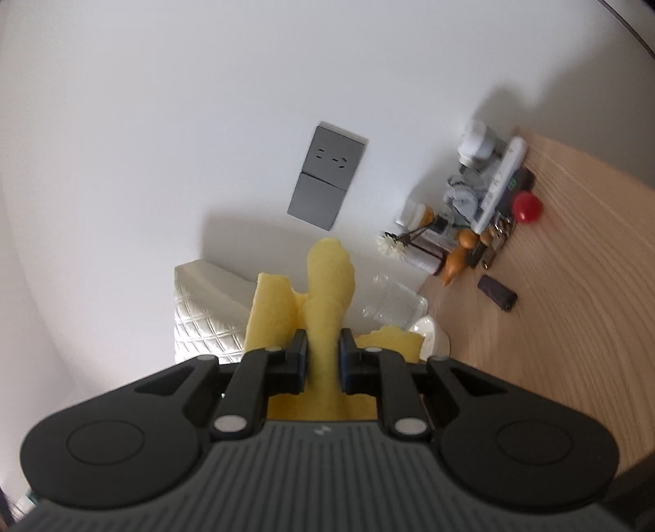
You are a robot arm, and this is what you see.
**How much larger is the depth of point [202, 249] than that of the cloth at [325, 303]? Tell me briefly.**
0.524 meters farther.

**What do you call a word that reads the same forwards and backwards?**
A word that reads the same in both directions is called a palindrome.

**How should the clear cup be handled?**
Grip it gently and keep it steady.

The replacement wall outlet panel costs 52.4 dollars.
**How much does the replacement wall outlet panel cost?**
The replacement wall outlet panel costs 52.4 dollars.

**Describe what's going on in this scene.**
A black gripper holds a soft yellow cloth near a light wooden surface. Small items, including a round red object and some white-capped containers, are clustered on the surface against a white wall. A grey outlet panel is set in the wall, and a white quilted item sits off to the left.

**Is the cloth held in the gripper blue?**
No, it's yellow.

